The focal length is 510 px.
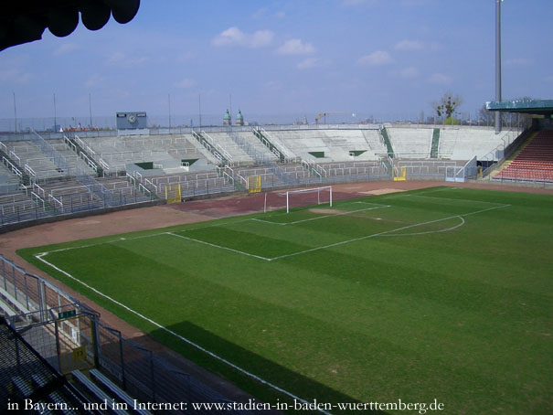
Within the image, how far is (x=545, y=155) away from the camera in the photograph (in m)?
47.1

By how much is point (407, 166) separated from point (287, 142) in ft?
44.3

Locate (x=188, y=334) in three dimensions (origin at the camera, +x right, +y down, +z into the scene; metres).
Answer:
(-2.39, 3.44, 13.91)

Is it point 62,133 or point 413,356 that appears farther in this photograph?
point 62,133

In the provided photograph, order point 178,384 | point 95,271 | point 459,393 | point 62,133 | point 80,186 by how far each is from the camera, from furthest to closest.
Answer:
point 62,133 → point 80,186 → point 95,271 → point 459,393 → point 178,384

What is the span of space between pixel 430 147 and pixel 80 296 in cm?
4765

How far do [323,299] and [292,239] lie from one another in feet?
29.2

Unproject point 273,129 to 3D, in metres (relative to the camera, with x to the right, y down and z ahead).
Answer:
(-0.32, -9.10, 59.56)

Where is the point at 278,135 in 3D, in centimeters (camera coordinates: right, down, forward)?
(21, -819, 5834)

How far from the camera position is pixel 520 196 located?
38.4 meters

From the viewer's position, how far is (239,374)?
11633 millimetres

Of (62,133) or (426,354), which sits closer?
(426,354)

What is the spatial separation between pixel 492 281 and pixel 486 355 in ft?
20.4

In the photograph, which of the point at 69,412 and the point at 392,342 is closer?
the point at 69,412

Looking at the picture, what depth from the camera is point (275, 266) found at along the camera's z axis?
2025 cm

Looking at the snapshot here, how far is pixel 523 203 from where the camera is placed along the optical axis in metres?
35.0

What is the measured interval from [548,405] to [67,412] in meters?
8.81

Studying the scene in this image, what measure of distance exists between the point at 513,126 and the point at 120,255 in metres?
47.1

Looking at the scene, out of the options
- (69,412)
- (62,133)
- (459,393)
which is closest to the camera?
(69,412)

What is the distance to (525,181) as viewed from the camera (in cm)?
4466

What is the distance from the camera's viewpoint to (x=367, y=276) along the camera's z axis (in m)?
18.5

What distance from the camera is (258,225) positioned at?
94.6 feet

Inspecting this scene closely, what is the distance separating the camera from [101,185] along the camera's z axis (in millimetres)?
37625
